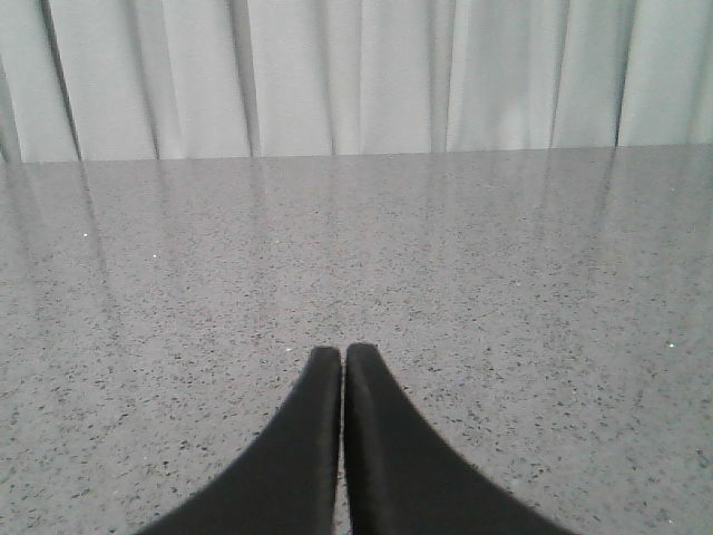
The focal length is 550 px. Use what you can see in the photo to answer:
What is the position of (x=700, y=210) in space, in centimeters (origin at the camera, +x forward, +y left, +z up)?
(51.8, -33.5, 3.1)

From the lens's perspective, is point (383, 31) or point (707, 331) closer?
point (707, 331)

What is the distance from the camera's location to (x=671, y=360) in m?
0.305

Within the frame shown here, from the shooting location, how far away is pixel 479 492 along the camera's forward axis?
0.067m

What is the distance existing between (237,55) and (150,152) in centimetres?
18.1

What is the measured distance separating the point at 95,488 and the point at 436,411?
0.157 meters

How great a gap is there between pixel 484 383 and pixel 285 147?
1.740 ft

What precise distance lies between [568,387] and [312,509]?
0.853ft

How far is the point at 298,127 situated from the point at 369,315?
17.40 inches

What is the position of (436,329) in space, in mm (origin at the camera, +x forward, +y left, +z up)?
(343, -59, -54)

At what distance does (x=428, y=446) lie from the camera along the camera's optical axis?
0.257 feet

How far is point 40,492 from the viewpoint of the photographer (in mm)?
235

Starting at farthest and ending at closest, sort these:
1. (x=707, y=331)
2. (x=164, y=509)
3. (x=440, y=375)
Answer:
(x=707, y=331) → (x=440, y=375) → (x=164, y=509)

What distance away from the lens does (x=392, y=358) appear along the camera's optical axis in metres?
0.316

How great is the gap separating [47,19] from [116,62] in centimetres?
9.5

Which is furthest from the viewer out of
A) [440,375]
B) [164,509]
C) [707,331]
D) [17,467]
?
[707,331]

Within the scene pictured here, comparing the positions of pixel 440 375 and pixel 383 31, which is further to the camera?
pixel 383 31

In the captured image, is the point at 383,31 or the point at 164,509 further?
the point at 383,31

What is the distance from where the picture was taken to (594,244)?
45.4 centimetres

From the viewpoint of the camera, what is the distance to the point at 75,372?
0.311 meters

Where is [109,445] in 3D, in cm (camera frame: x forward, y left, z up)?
(25.9, 10.7, -9.4)

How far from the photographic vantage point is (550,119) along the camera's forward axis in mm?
747

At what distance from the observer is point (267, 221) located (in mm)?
533
